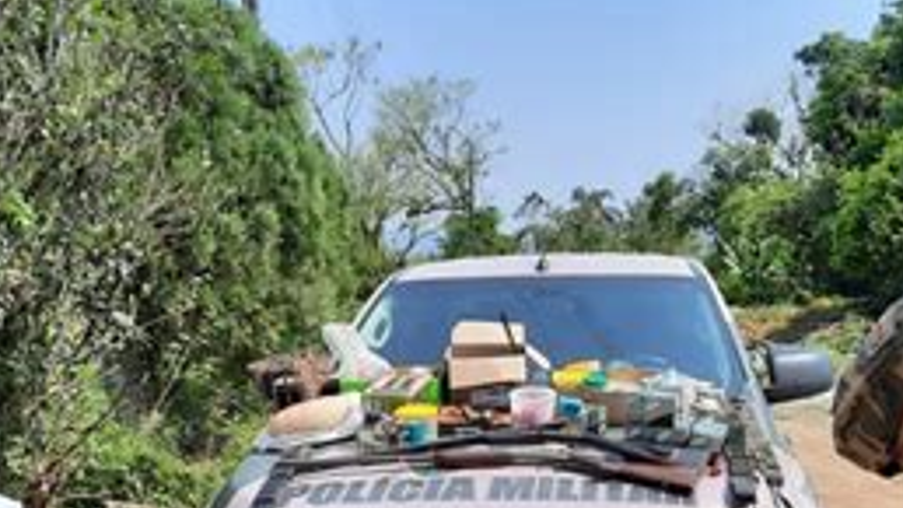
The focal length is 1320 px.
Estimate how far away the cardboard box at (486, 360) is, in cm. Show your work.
Edge pixels: (444, 360), (527, 360)
True span ≈ 28.6 cm
Apparent span = 527 - 444 = 83 px
Distance = focal length · true span / apparent span = 1320 · 28.6 / 83 = 454.8 cm
